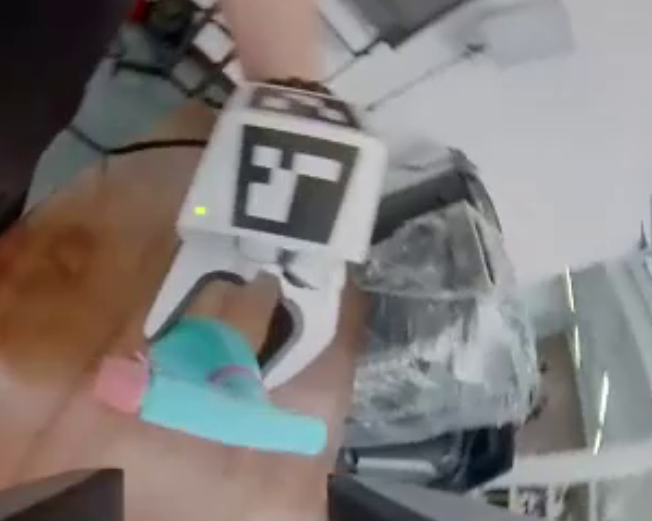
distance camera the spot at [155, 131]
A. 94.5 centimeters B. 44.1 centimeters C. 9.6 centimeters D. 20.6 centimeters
B. 44.1 centimeters
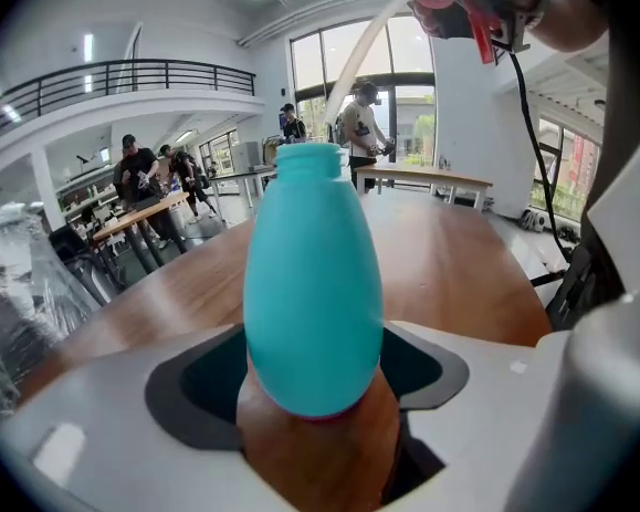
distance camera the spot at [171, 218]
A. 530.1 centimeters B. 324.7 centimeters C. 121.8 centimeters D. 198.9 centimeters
C. 121.8 centimeters
